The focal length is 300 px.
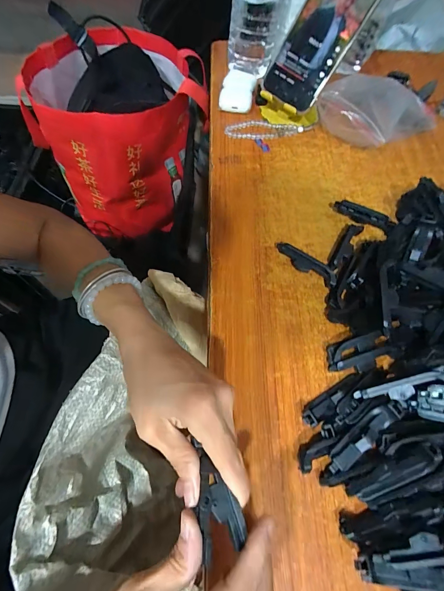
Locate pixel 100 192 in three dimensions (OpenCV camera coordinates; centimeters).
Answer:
(-24.7, -21.1, 58.4)

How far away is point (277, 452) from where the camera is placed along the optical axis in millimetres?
261

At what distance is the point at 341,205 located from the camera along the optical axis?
37.4 cm

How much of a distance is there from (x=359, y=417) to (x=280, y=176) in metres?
0.303

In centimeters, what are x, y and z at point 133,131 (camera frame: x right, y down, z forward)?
(-14.7, -27.5, 47.9)

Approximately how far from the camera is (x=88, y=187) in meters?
0.581

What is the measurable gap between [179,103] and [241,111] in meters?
0.147

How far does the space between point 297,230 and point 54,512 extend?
15.96 inches

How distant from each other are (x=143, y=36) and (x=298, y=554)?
0.822 metres

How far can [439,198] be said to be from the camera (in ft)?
1.071

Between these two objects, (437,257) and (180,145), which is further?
(180,145)

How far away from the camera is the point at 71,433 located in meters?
0.311

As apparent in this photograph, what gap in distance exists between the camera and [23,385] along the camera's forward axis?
0.318 meters

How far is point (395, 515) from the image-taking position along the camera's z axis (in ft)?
0.750

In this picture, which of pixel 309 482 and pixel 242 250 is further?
pixel 242 250

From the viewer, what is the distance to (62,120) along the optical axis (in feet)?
1.466

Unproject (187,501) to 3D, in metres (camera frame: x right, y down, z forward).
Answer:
(-0.022, 0.125, 0.185)

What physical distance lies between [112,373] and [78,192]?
0.451m

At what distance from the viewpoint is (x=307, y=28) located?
0.386m

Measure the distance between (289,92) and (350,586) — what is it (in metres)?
0.523

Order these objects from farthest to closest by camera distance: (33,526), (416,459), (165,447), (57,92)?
(57,92)
(33,526)
(416,459)
(165,447)

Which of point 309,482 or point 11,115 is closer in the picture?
point 309,482

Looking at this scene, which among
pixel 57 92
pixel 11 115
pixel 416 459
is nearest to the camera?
pixel 416 459
